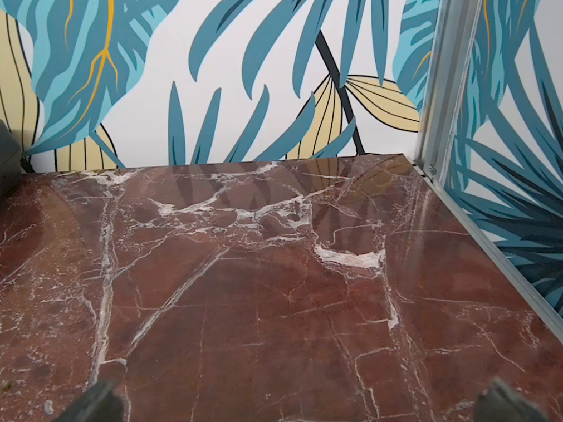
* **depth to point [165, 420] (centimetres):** 23.2
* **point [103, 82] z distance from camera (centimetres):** 44.9
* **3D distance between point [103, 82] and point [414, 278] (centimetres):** 40.2
